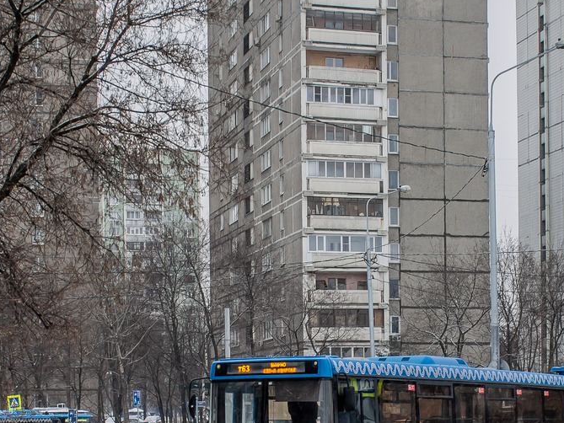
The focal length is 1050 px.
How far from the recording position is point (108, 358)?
6647 cm

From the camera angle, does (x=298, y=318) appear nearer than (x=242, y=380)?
No

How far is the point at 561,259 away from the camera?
197 feet

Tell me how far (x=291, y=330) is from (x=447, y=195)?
22.6m

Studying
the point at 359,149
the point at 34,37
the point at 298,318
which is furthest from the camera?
the point at 359,149

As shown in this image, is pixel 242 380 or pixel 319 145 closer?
pixel 242 380

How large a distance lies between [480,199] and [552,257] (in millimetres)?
13269

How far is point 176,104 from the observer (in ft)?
51.0

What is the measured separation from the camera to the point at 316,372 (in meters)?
16.4

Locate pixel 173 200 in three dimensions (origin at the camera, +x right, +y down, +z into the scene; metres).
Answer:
(-1.58, -0.16, 15.44)

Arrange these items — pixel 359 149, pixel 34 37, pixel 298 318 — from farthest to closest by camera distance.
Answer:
pixel 359 149, pixel 298 318, pixel 34 37

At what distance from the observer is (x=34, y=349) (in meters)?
18.2

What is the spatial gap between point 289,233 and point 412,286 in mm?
9399

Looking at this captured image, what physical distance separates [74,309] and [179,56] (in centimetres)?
441

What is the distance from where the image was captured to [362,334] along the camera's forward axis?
59.0m

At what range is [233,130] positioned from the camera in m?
16.9

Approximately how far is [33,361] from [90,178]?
4.34 metres

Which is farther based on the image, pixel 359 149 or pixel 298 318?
pixel 359 149

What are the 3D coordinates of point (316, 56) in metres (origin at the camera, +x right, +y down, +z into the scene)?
(2.13, -9.48, 65.02)

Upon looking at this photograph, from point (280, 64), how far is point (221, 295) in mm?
17997

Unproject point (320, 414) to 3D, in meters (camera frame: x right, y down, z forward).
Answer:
(0.60, 3.17, 16.25)

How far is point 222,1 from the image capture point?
52.2ft

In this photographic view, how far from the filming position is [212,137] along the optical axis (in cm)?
1587
